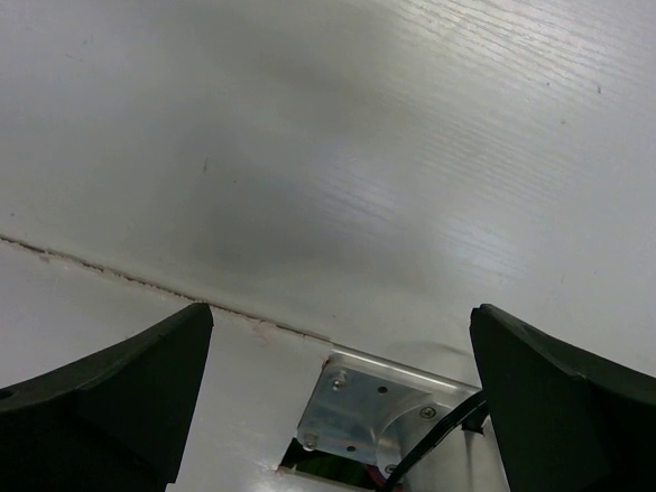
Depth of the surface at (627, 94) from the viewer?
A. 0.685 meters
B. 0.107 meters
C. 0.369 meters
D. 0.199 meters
D.
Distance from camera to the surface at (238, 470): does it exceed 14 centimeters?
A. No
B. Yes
B.
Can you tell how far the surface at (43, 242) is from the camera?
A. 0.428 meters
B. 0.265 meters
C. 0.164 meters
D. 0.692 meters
B.
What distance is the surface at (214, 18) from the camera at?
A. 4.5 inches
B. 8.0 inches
B.
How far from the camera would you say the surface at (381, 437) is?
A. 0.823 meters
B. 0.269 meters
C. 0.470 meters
B.
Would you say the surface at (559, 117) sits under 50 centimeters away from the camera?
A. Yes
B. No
A.
